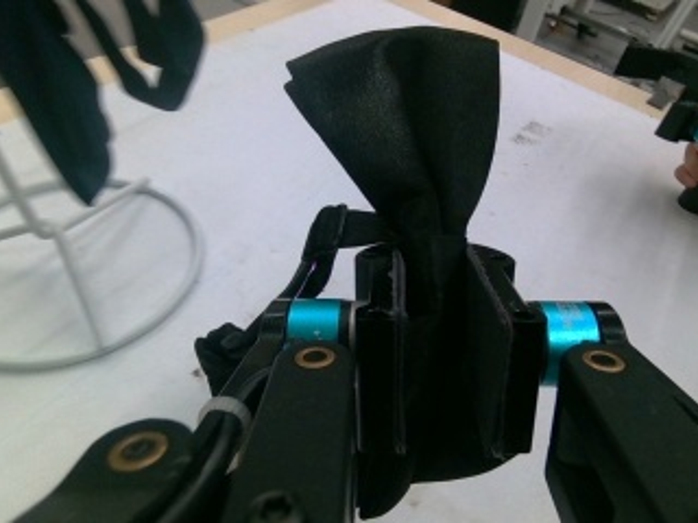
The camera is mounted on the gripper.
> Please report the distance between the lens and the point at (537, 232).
33.4 centimetres
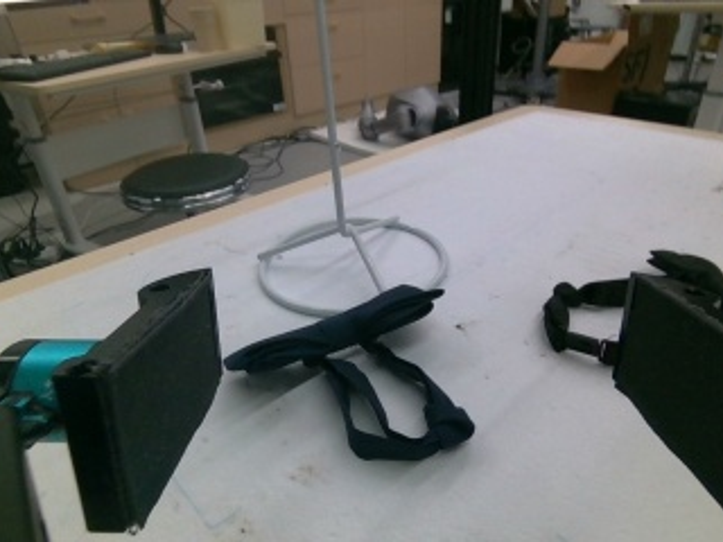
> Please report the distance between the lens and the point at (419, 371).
24.4 centimetres
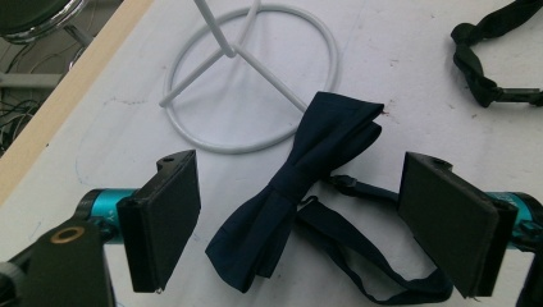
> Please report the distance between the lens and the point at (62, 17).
77.0 centimetres
